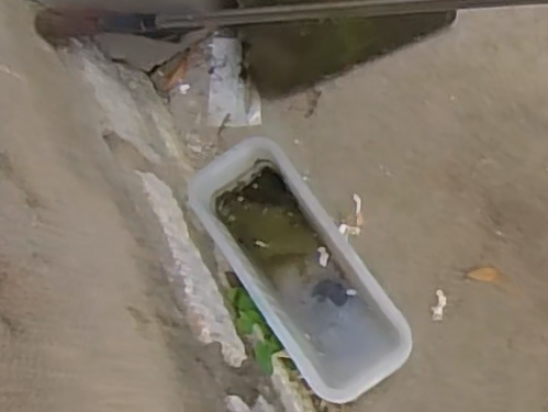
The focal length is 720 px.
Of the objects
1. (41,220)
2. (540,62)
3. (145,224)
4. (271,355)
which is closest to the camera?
(41,220)

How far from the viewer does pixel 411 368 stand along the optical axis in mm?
1076

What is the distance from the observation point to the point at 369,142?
1170 millimetres

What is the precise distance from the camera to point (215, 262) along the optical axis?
3.598 feet

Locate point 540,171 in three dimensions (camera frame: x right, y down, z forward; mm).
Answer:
(416, -53, 1116)

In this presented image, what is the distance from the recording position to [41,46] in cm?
94.3

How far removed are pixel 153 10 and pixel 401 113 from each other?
428mm

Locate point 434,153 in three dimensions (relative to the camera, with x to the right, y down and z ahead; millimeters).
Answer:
(257, -84, 1150)

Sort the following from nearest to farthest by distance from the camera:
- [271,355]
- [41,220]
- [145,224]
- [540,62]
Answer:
[41,220] → [145,224] → [271,355] → [540,62]

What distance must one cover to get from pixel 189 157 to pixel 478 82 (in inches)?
19.44

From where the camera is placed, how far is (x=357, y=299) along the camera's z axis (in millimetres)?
1077

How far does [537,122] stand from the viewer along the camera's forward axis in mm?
1144

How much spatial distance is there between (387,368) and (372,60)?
51.0 cm

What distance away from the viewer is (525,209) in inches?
43.51

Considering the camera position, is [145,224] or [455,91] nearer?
[145,224]

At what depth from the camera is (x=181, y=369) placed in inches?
29.70

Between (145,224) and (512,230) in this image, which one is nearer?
(145,224)

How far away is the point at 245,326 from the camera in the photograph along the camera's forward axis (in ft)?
3.514

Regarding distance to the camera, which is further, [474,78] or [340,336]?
[474,78]

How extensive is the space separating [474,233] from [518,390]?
0.241 metres

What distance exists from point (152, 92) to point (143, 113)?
0.265 feet

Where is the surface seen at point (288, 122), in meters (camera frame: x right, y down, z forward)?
(0.024, -0.140, 1.204)

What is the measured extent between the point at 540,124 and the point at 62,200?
30.99 inches
